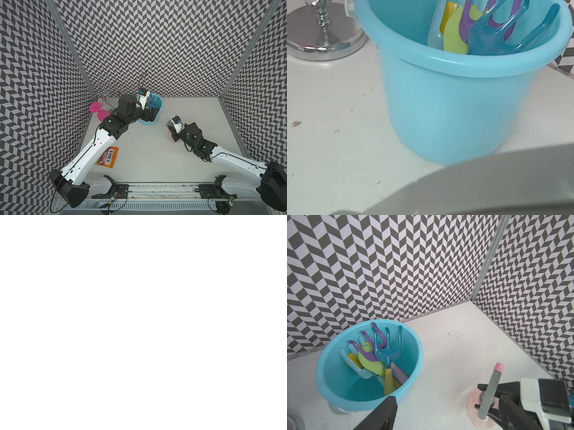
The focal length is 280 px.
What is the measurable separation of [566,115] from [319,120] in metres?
0.375

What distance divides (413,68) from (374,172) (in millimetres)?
164

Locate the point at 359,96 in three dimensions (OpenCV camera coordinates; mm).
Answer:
(-105, -17, 427)

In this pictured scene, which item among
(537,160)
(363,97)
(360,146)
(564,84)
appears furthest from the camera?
(564,84)

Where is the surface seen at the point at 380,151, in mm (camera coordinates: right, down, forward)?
(-63, 52, 372)

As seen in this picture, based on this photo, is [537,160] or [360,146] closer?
[537,160]

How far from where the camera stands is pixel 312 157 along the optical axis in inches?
14.09

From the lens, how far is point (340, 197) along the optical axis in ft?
1.079

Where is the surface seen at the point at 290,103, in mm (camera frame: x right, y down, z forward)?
(-198, -6, 408)

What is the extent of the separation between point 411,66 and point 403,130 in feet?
0.353

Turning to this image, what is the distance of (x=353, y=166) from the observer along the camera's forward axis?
0.355m

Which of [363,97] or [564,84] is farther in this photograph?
[564,84]

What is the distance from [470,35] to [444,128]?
10.7 cm

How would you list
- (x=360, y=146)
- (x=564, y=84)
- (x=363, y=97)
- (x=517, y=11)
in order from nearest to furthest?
(x=517, y=11) < (x=360, y=146) < (x=363, y=97) < (x=564, y=84)

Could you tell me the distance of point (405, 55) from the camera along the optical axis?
21.5 centimetres

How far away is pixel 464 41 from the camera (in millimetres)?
331

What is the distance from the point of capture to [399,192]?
7.1 cm

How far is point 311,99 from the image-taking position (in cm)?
41.5

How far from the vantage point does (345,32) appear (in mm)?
479

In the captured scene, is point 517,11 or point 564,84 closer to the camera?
point 517,11

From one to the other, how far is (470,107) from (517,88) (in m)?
0.047

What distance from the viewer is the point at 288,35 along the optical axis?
0.465 metres

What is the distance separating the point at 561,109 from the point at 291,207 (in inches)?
15.79
